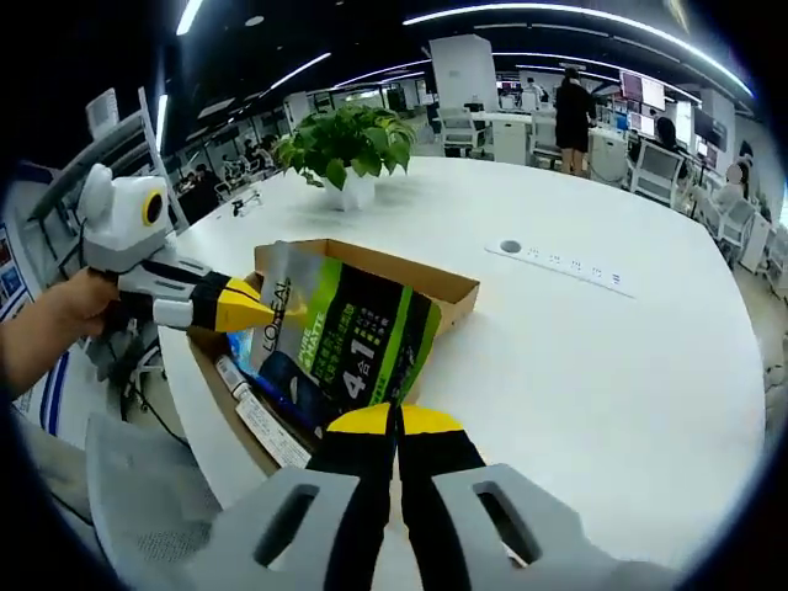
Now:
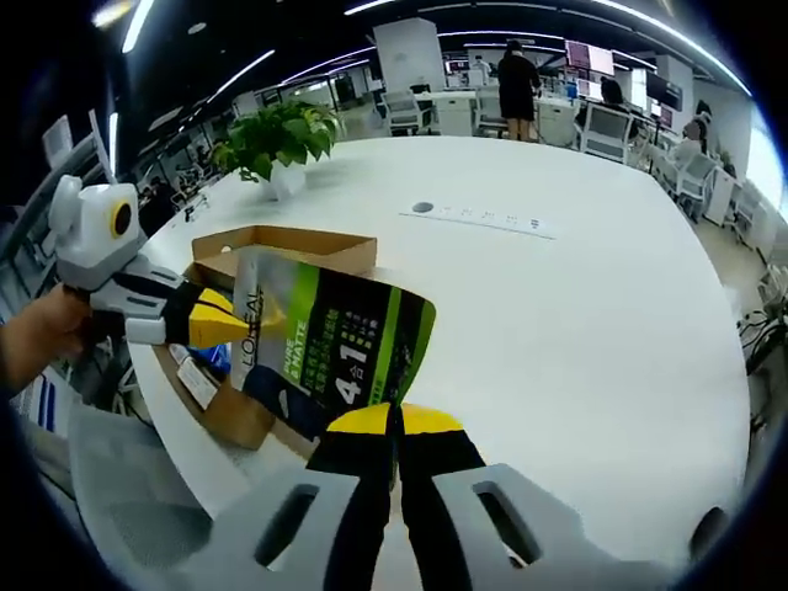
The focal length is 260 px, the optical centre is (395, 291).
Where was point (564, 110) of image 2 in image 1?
[617, 143]
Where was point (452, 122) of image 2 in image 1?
[506, 146]
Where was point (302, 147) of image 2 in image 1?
[377, 157]
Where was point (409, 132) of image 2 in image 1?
[462, 151]
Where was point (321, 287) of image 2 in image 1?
moved
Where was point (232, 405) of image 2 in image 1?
hidden
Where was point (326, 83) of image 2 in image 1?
[378, 91]
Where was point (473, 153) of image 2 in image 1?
[544, 189]
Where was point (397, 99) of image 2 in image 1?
[452, 115]
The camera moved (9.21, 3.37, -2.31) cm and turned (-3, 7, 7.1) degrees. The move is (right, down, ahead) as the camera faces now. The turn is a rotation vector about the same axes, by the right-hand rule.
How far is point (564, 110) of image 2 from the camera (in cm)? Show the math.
Match in image 1: (617, 143)
Lens distortion: too large to triangulate
Depth ≈ 171.4 cm
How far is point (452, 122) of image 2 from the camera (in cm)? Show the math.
Match in image 1: (506, 146)
Lens distortion: too large to triangulate
Depth ≈ 247.1 cm
